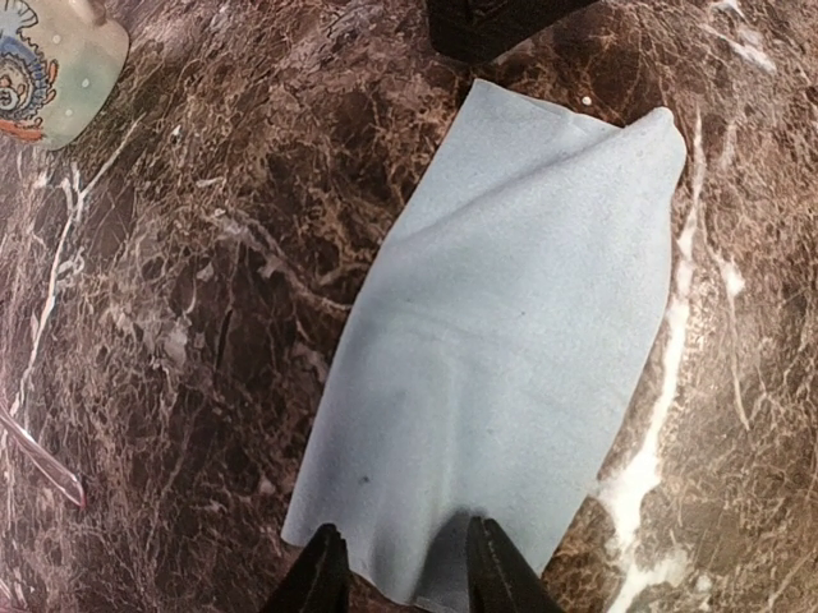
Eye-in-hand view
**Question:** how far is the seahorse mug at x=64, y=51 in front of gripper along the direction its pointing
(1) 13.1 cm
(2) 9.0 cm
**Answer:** (2) 9.0 cm

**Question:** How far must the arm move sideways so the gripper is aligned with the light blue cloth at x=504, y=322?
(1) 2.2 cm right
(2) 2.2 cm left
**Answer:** (1) 2.2 cm right

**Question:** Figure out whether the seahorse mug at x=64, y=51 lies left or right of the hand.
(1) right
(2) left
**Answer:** (2) left

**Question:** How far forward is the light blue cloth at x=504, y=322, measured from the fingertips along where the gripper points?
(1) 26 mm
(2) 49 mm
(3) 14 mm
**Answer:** (1) 26 mm

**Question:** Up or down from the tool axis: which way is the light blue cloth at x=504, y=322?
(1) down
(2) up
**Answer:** (2) up

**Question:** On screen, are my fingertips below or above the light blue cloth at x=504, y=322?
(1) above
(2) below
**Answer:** (2) below

